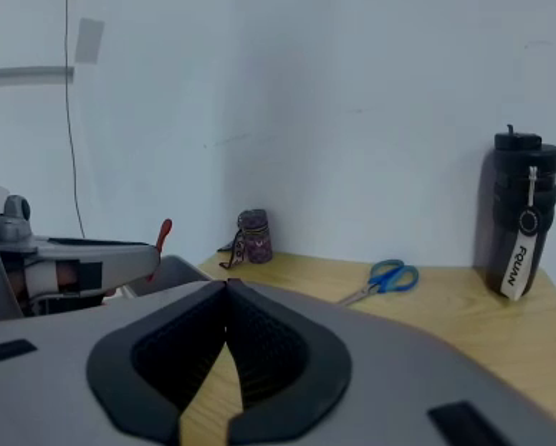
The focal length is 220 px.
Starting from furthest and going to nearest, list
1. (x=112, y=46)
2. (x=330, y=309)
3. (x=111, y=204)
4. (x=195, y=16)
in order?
(x=111, y=204) > (x=112, y=46) > (x=195, y=16) > (x=330, y=309)

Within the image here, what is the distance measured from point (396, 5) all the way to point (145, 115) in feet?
2.11

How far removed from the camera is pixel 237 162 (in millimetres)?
421

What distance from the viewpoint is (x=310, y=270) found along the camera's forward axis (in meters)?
0.39

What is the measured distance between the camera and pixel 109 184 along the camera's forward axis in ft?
2.43

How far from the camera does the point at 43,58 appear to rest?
0.35 m

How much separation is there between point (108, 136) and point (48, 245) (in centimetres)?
83.2

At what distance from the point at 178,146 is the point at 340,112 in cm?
39.4

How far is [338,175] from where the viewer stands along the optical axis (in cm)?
34.6

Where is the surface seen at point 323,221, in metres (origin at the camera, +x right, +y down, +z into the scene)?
(0.079, -0.001, 0.390)

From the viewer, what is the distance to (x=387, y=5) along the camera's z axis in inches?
8.04

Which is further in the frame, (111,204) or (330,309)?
(111,204)

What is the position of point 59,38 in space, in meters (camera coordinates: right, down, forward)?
(-0.842, -0.700, 0.373)

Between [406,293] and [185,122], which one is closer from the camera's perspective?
[406,293]

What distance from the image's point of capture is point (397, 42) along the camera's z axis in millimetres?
227

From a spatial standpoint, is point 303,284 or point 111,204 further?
point 111,204

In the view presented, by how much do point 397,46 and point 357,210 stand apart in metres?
0.25

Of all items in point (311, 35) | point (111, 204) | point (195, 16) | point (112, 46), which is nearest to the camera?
point (311, 35)

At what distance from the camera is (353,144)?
1.037 ft

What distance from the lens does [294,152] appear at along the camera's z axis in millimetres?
362

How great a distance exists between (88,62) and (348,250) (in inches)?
44.51

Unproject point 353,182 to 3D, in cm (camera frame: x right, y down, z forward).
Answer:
(12.0, -5.9, 34.1)

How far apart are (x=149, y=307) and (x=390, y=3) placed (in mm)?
414
